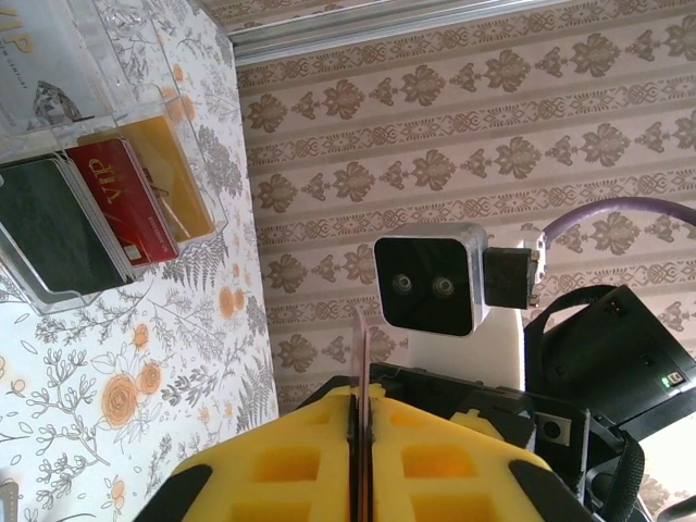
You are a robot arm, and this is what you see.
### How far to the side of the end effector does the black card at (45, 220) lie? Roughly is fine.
Left: 18 centimeters.

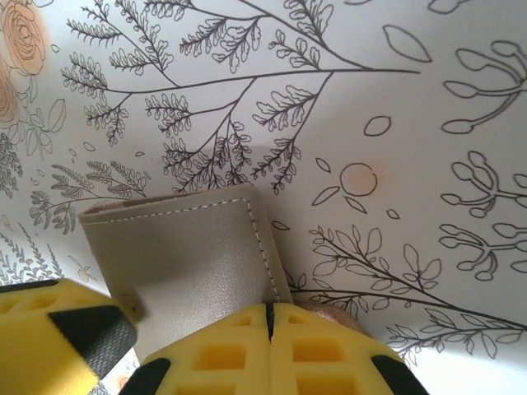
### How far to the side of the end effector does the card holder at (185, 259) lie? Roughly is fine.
Left: 3 centimeters.

